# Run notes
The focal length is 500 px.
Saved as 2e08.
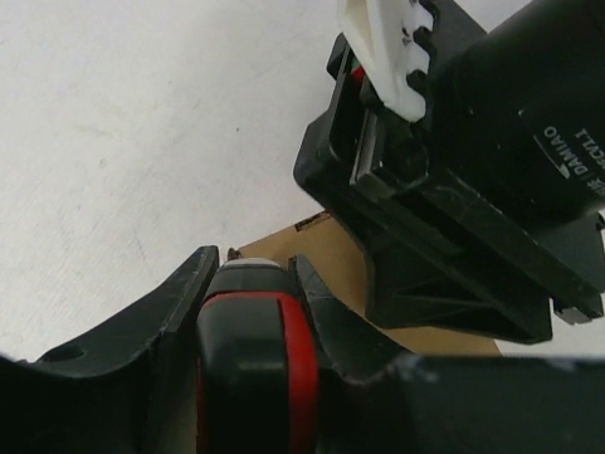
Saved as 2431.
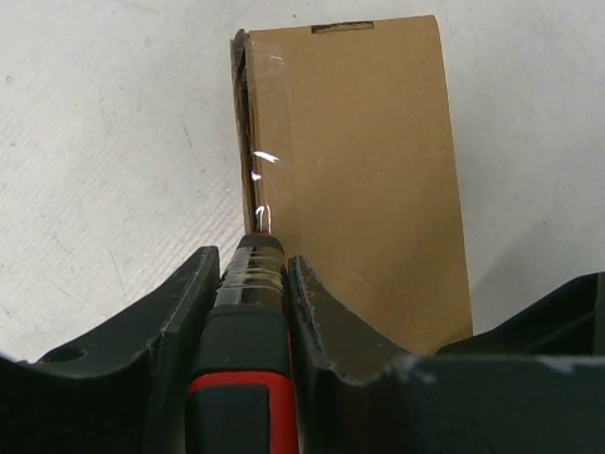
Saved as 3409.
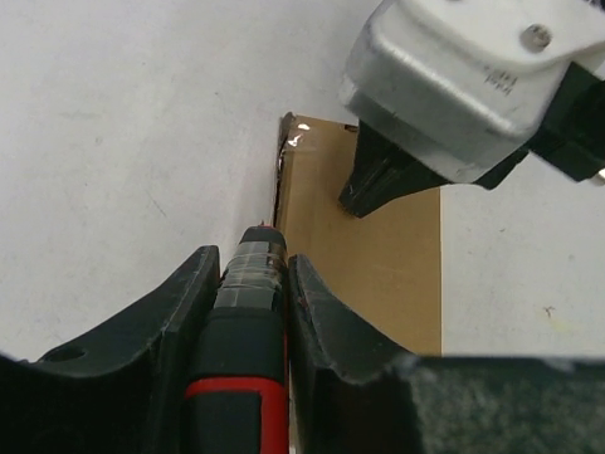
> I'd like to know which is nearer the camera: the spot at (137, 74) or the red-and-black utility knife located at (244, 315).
The red-and-black utility knife located at (244, 315).
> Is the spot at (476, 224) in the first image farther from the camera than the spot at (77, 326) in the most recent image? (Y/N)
N.
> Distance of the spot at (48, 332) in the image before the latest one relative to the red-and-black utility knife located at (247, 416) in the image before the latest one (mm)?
240 mm.
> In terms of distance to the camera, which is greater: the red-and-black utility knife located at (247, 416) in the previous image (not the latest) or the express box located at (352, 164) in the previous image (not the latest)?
The express box.
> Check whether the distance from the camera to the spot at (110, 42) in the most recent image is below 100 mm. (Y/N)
N.
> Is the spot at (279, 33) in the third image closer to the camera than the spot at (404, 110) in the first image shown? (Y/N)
N.
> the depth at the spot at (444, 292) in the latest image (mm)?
330 mm.
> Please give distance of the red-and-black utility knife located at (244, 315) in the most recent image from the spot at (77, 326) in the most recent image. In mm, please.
211 mm.
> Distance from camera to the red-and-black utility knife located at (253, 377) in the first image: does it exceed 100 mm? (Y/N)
N.
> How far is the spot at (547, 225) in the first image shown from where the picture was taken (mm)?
149 mm.
